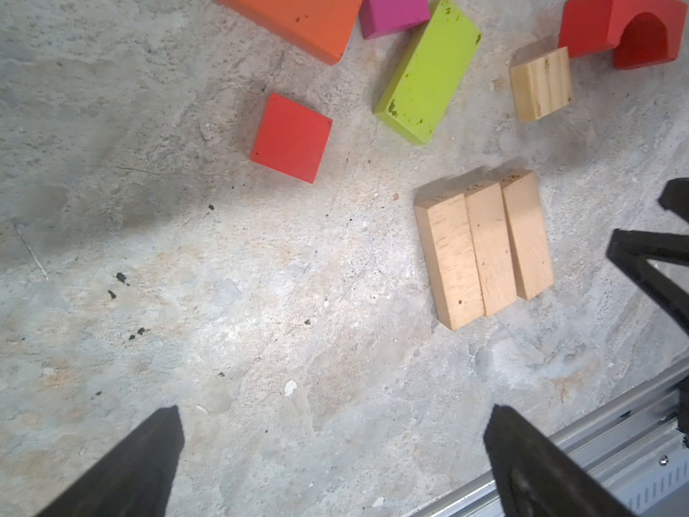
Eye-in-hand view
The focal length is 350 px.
From the viewpoint of someone facing the lens, which side is the lime-green brick at <433, 65> on when compared to the short tan block at <541, 79>, left or right? Return JSON. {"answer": "right"}
If the image were flipped left-to-right, on which side of the lime-green brick at <433, 65> would the short tan block at <541, 79> be, right or left? Return JSON. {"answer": "left"}
